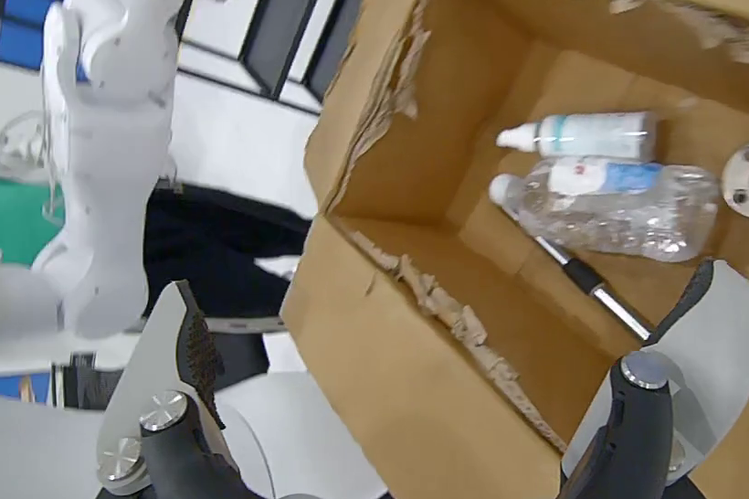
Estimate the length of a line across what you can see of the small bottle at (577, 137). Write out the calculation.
Real span ≈ 14.7 cm
Opposite edges: (497, 137), (656, 137)
Apparent span = 656 - 497 = 159 px
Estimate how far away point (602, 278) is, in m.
0.382
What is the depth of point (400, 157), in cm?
42.4
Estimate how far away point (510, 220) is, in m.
0.458
